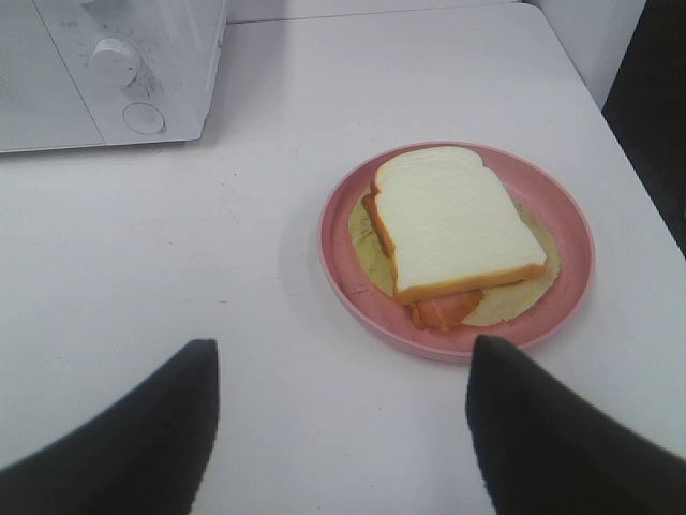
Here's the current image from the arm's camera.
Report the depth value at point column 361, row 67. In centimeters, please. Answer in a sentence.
From the lens, point column 361, row 67 is about 61.9 cm away.
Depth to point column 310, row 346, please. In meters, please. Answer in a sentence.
Point column 310, row 346 is at a depth of 0.391 m.
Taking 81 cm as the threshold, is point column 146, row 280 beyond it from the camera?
Nope.
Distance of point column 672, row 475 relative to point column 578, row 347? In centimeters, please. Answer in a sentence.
In the real scene, point column 578, row 347 and point column 672, row 475 are separated by 34.1 cm, point to point.
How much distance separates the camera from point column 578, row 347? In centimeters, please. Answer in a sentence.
The distance from the camera to point column 578, row 347 is 38.2 cm.
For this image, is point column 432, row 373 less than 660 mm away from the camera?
Yep.
